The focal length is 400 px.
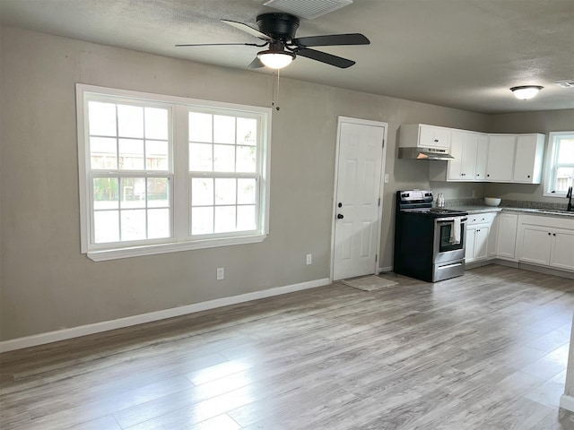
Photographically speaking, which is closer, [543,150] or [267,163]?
[267,163]

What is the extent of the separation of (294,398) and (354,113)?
3.66 meters

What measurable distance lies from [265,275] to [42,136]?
8.36ft

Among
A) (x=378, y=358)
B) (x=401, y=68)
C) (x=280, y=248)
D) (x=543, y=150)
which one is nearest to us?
(x=378, y=358)

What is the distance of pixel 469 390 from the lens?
2.78 meters

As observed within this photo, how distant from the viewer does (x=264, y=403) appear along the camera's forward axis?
2.55 metres

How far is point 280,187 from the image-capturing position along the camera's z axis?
4.58 meters

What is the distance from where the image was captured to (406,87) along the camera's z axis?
475 centimetres

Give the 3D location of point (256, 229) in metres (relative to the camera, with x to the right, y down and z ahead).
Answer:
(-0.34, 0.17, 4.51)

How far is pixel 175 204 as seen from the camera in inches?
153

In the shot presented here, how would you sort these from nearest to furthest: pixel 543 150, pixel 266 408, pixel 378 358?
pixel 266 408, pixel 378 358, pixel 543 150

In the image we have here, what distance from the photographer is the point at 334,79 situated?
14.5 ft

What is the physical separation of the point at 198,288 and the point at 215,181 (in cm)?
111

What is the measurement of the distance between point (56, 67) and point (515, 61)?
3750 millimetres

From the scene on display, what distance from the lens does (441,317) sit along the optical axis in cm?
414

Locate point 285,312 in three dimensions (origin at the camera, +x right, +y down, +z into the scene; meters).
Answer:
(-0.01, 1.00, 4.14)

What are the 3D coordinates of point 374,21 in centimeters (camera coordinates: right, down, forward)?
(56, -124, 258)

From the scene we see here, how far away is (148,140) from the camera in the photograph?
3.72 metres

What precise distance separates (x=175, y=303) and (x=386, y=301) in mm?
2315

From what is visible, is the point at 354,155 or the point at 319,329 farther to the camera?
the point at 354,155

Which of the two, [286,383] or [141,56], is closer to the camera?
[286,383]

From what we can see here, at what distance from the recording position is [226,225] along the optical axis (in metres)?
4.30

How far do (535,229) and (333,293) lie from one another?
3.52 metres
